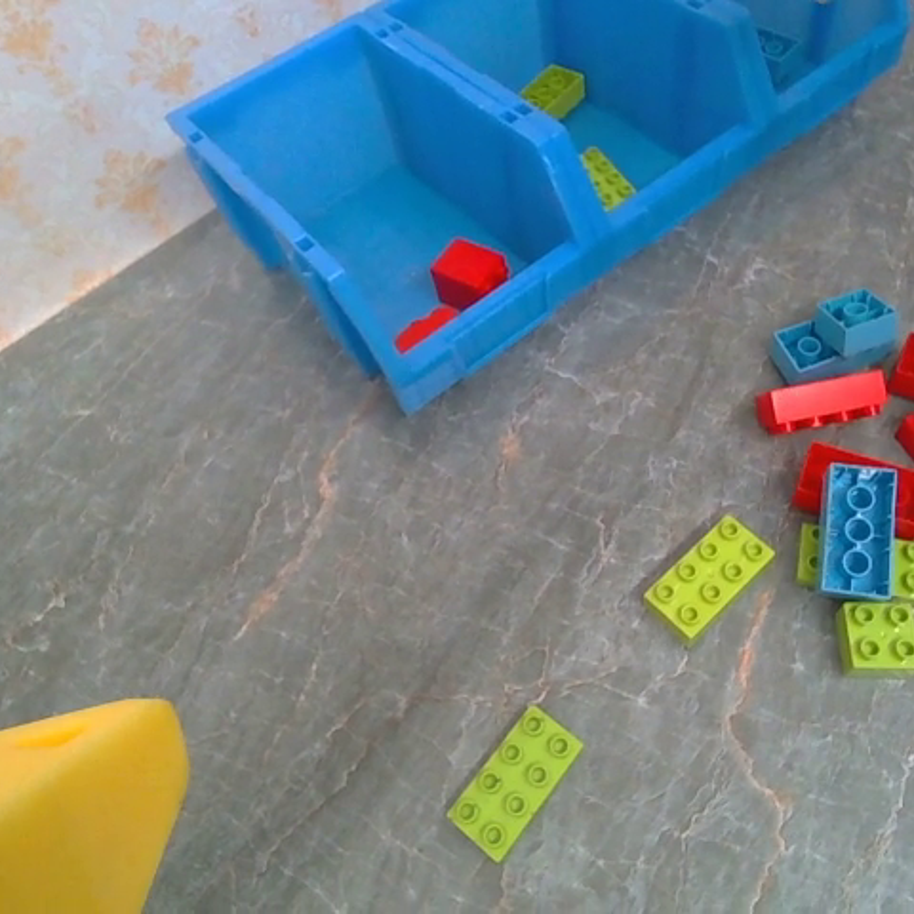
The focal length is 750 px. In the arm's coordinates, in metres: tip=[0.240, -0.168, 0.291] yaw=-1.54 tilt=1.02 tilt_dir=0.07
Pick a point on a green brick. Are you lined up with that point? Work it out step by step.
Green brick: pixel (503, 798)
Where the gripper would land, going straight down: (602, 874)
Offset right in the image ≈ -0.044 m
Offset up in the image ≈ 0.030 m
Image right, in the arm's axes = (cos(yaw), sin(yaw)) = (cos(-1.54), sin(-1.54)) = (0.031, -1.000)
Image up, in the arm's axes = (-sin(yaw), cos(yaw)) = (1.000, 0.031)
Move = offset right × image right + offset up × image up = -0.044 × (0.031, -1.000) + 0.030 × (1.000, 0.031) = (0.029, 0.045) m
New position = tip + move = (0.240, -0.168) + (0.029, 0.045) = (0.269, -0.123) m
Length of the move = √(0.029² + 0.045²) = 0.054 m
Lined up (within 0.02 m)? 0.054 ≥ 0.02, so no
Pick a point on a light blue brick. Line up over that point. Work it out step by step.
Light blue brick: pixel (859, 494)
Where the gripper would land, going straight down: (602, 874)
Offset right in the image ≈ 0.135 m
Offset up in the image ≈ 0.164 m
Image right, in the arm's axes = (cos(yaw), sin(yaw)) = (cos(-1.54), sin(-1.54)) = (0.031, -1.000)
Image up, in the arm's axes = (-sin(yaw), cos(yaw)) = (1.000, 0.031)
Move = offset right × image right + offset up × image up = 0.135 × (0.031, -1.000) + 0.164 × (1.000, 0.031) = (0.168, -0.130) m
New position = tip + move = (0.240, -0.168) + (0.168, -0.130) = (0.408, -0.298) m
Length of the move = √(0.168² + (-0.130)²) = 0.212 m
Lined up before the move (within 0.02 m)? 0.212 ≥ 0.02, so no
